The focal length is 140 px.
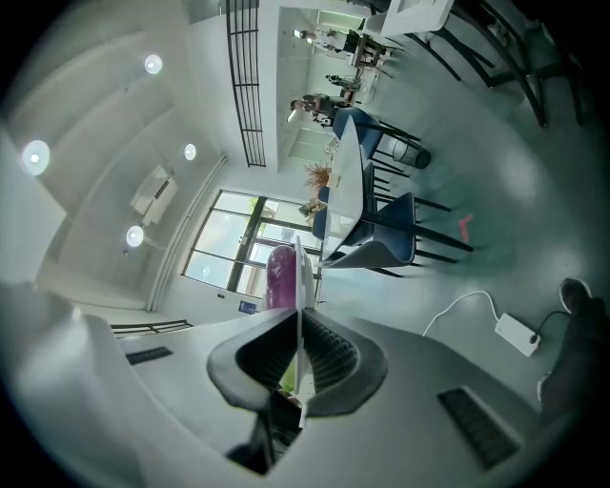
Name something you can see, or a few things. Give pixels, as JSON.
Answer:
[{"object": "purple eggplant", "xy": [281, 276]}]

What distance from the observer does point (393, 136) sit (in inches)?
41.91

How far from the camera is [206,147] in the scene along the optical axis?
14.908 ft

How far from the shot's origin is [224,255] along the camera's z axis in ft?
14.101

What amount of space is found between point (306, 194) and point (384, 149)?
3501 millimetres

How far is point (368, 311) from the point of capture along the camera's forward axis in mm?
1503

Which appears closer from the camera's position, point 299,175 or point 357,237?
point 357,237

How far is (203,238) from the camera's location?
4444mm

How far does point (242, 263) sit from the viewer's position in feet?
13.978

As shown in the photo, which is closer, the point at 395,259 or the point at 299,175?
the point at 395,259

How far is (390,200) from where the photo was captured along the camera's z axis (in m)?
1.109

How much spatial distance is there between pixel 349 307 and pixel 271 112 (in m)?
5.138

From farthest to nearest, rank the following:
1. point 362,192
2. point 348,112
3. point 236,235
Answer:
point 236,235 → point 348,112 → point 362,192

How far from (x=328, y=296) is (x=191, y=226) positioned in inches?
192.34

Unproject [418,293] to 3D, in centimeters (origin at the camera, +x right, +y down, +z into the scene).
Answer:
(88.2, 40.7, 90.1)

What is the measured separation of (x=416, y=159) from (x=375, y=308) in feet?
5.147

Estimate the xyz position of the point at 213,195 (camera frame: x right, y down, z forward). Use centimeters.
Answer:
(-349.1, -172.3, 492.4)

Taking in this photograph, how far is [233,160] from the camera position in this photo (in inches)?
209.03
